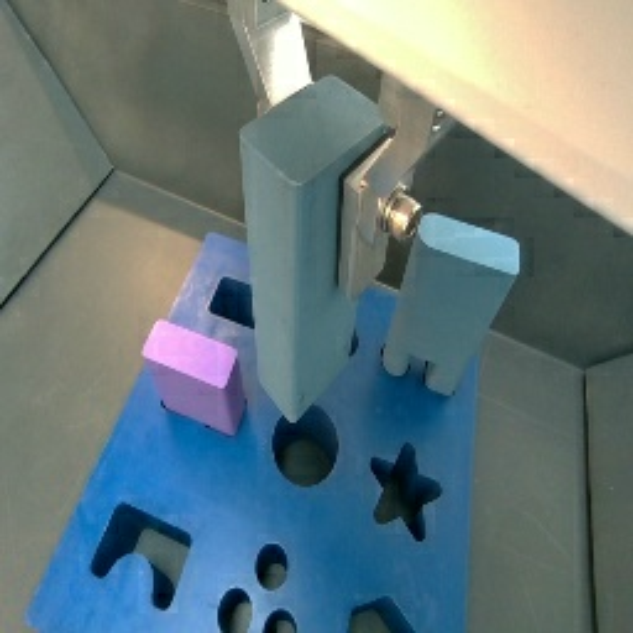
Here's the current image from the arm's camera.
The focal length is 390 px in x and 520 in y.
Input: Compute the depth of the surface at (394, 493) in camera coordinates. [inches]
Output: 11.2
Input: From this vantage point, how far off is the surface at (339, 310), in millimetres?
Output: 160
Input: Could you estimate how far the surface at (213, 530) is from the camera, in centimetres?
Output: 22.7
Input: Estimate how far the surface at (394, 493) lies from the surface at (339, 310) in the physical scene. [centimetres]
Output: 16.6
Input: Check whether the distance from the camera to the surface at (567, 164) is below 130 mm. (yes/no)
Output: Yes
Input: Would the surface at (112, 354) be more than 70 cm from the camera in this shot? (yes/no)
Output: No
